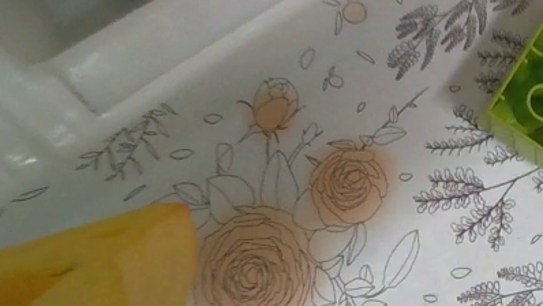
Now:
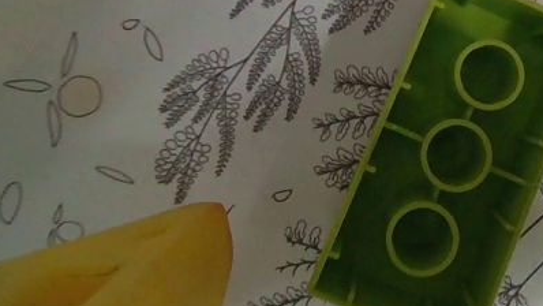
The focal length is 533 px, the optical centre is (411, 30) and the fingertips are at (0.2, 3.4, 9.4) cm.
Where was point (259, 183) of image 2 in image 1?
[444, 79]
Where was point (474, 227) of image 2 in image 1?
out of view
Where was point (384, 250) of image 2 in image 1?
[525, 103]
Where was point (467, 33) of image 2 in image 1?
out of view
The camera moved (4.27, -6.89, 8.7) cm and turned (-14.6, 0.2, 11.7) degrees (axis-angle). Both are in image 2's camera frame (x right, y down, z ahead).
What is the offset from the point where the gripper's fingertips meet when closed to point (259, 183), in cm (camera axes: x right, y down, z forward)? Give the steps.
In image 1: (444, 79)
Lens distortion: small
Without the rotation = (444, 79) rotated by (14.6, -0.2, -11.7) degrees = (438, -64)
Disparity in y = -64 − 183 = -247 px
Pixels from centre = -64 − 30 = -94 px
Depth = (focal length × move down − pixels from centre × move ahead) ÷ disparity = (533 × (-6.89) − (-94) × 8.7) ÷ (-247) = (-3672.37 − (-817.8)) ÷ (-247) = -2854.57 ÷ (-247) = 11.6 cm
Right of the camera = (x − centre x) × depth ÷ focal length = (259 − 411) × 11.6 ÷ 533 = -3.3 cm
Down from the camera = (y − centre y) × depth ÷ focal length = (183 − 30) × 11.6 ÷ 533 = 3.3 cm
From the fingertips = (right, down, depth) − fingertips = (-3.3, 3.3, 11.6) − (0.2, 3.4, 9.4) = (-3.5, -0.1, 2.2) cm
Would the fingertips close on that exact spot? no
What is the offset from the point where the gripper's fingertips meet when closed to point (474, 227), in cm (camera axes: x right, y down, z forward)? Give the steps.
In image 1: out of view, so can't triangulate
Estimated depth ≈ 10.7 cm
Right of the camera = (x − centre x) × depth ÷ focal length = (474 − 411) × 10.7 ÷ 533 = 1.3 cm
Down from the camera = (y − centre y) × depth ÷ focal length = (227 − 30) × 10.7 ÷ 533 = 4.0 cm
From the fingertips = (right, down, depth) − fingertips = (1.3, 4.0, 10.7) − (0.2, 3.4, 9.4) = (1.1, 0.6, 1.3) cm
Would the fingertips close on that exact spot? maybe
